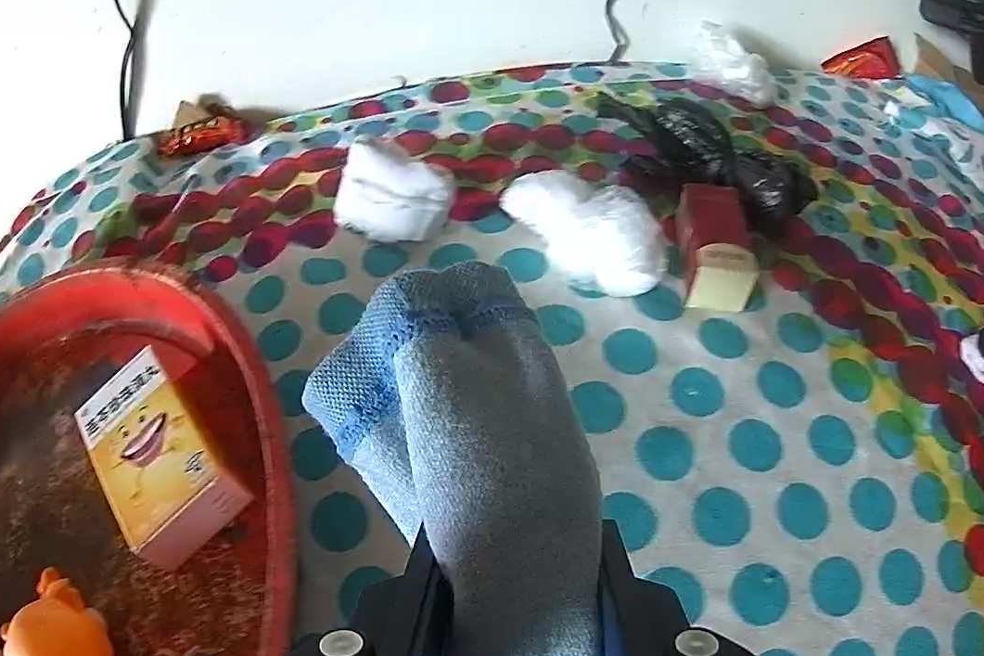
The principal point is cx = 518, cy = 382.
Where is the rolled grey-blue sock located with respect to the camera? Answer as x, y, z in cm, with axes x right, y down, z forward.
(-1.0, 0.9, 10.6)

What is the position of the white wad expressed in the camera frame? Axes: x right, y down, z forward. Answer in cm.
(3.4, -7.0, 24.1)

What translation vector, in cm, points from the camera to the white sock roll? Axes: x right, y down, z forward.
(-6.0, -9.4, 25.6)

